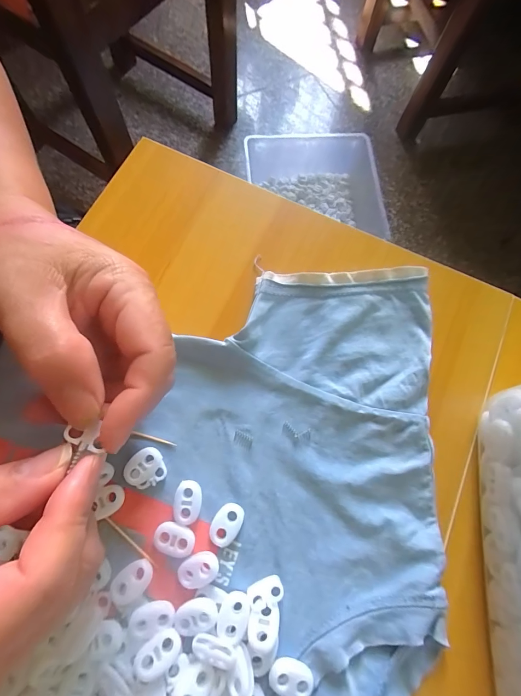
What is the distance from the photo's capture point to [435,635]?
0.169 m

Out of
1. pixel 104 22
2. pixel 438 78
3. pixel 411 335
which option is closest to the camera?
pixel 411 335

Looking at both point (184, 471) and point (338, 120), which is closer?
point (184, 471)

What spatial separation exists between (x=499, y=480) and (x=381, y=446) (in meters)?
0.061

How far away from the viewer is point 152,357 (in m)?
0.131

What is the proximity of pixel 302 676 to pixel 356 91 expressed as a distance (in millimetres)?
1299

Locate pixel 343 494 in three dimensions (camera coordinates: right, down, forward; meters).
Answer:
(0.048, 0.085, 0.191)

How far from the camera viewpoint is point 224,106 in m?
0.931

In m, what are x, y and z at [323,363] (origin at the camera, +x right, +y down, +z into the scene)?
(0.040, 0.010, 0.211)

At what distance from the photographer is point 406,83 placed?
1.025m

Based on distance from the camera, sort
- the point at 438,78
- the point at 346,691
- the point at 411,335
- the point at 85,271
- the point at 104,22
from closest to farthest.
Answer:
the point at 85,271 < the point at 346,691 < the point at 411,335 < the point at 104,22 < the point at 438,78

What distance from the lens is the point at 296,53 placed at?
3.446 ft

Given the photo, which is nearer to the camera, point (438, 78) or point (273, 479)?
point (273, 479)

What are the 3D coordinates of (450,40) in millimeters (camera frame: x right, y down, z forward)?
(440, -714, 766)

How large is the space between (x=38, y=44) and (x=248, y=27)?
90.6cm

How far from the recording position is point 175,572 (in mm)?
175

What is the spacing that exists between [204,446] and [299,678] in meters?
0.121

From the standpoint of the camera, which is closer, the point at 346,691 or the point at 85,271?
the point at 85,271

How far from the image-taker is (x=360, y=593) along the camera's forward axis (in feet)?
0.588

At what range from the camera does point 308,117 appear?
99.9 cm

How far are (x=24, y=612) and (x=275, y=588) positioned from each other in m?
0.120

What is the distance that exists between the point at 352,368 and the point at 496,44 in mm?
1233

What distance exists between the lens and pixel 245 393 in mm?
204
